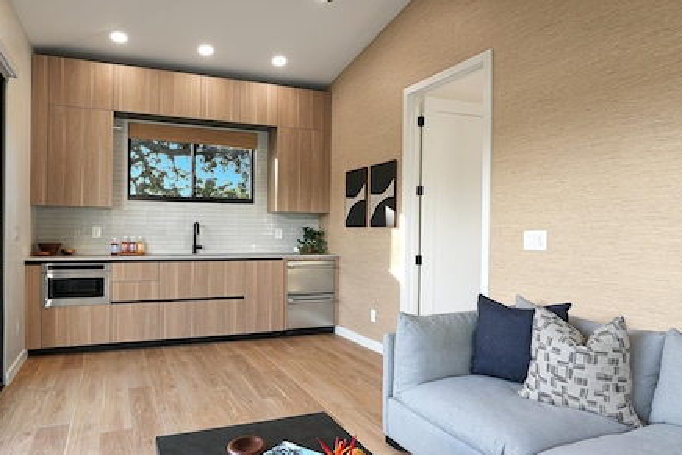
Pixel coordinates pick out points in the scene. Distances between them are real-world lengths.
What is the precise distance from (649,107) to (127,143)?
446cm

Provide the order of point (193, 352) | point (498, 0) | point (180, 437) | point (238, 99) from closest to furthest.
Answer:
point (180, 437), point (498, 0), point (193, 352), point (238, 99)

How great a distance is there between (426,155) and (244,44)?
6.89 feet

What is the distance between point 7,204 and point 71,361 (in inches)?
58.7

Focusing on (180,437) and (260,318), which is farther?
(260,318)

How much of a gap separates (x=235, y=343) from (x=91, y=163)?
91.7 inches

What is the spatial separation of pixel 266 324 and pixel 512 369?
2.97 meters

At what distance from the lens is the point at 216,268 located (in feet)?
15.0

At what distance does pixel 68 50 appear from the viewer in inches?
164

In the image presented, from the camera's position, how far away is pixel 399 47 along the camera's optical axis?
14.1ft

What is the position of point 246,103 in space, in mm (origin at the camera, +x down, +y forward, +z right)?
(-1377, 4961, -1078)

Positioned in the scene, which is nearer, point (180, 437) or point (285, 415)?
point (180, 437)

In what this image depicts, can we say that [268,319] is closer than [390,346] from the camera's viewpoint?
No

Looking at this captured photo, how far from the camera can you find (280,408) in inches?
115

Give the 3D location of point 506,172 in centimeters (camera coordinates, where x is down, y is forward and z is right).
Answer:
(-37, 323, 110)

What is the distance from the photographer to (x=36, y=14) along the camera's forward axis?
11.5 feet

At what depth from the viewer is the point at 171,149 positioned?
4888mm

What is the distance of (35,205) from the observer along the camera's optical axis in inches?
163

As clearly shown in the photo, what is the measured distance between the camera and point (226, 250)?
518 cm

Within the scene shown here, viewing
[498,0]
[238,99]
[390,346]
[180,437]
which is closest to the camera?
[180,437]

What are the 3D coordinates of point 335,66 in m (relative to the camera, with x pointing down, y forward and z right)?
(-1.81, 5.10, -0.09)

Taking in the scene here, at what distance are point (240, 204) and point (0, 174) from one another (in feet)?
8.46

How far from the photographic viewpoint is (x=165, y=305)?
4339 millimetres
